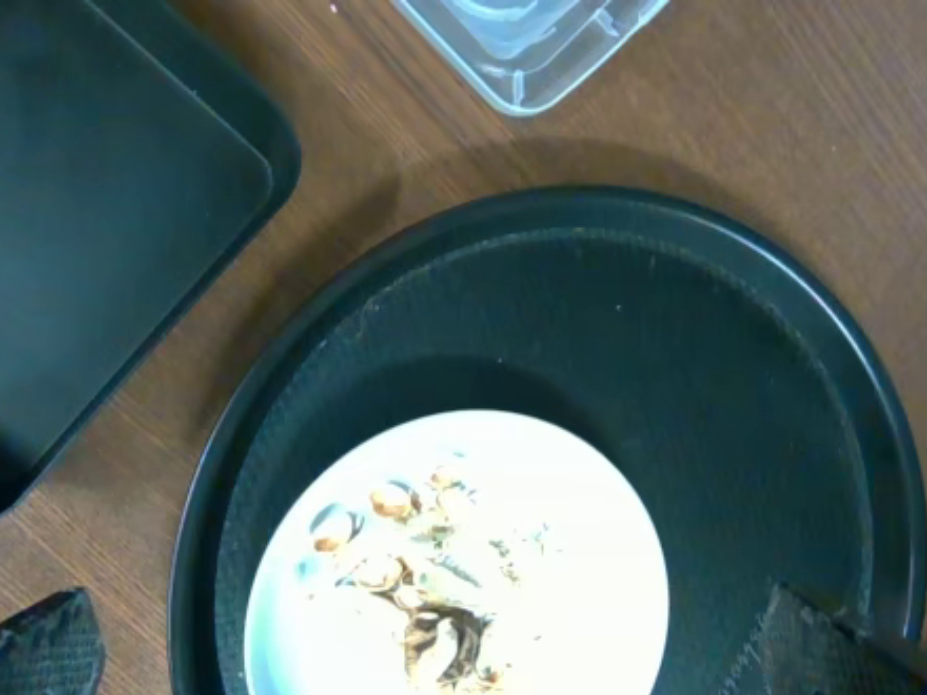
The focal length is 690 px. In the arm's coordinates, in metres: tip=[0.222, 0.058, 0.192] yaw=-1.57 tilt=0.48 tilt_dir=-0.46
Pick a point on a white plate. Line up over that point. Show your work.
White plate: pixel (325, 687)
Spot straight below the gripper: (324, 445)
Offset right in the image ≈ 0.001 m
Offset up in the image ≈ -0.105 m
Image right, in the arm's axes = (cos(yaw), sin(yaw)) = (cos(-1.57), sin(-1.57)) = (0.001, -1.000)
Image up, in the arm's axes = (-sin(yaw), cos(yaw)) = (1.000, 0.001)
Move = offset right · image right + offset up · image up = 0.001 · (0.001, -1.000) + (-0.105) · (1.000, 0.001) = (-0.105, -0.001) m
Goal = tip + move = (0.222, 0.058) + (-0.105, -0.001) = (0.117, 0.057) m
Length of the move = √((-0.105)² + (-0.001)²) = 0.105 m
Lined up already (within 0.02 m)? 0.105 ≥ 0.02, so no
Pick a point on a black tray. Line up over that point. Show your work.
Black tray: pixel (30, 159)
Spot straight below the gripper: (324, 445)
Offset right in the image ≈ -0.113 m
Offset up in the image ≈ 0.112 m
Image right, in the arm's axes = (cos(yaw), sin(yaw)) = (cos(-1.57), sin(-1.57)) = (0.001, -1.000)
Image up, in the arm's axes = (-sin(yaw), cos(yaw)) = (1.000, 0.001)
Move = offset right · image right + offset up · image up = -0.113 · (0.001, -1.000) + 0.112 · (1.000, 0.001) = (0.112, 0.113) m
Goal = tip + move = (0.222, 0.058) + (0.112, 0.113) = (0.334, 0.171) m
Length of the move = √(0.112² + 0.113²) = 0.159 m
Lined up already (within 0.02 m)? 0.159 ≥ 0.02, so no
